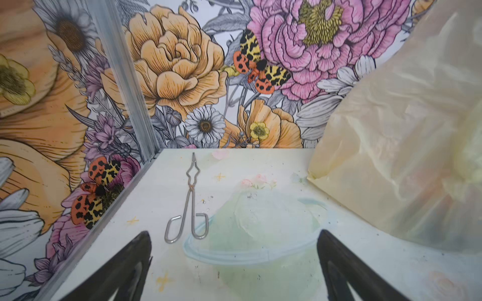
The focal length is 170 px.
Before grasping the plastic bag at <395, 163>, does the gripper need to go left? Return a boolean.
False
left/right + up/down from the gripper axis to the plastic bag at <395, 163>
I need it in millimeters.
232 right, then 43 down
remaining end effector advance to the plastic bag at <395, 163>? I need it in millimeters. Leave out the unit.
140
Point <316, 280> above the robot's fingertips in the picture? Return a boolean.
False
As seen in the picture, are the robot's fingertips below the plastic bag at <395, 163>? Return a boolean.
True
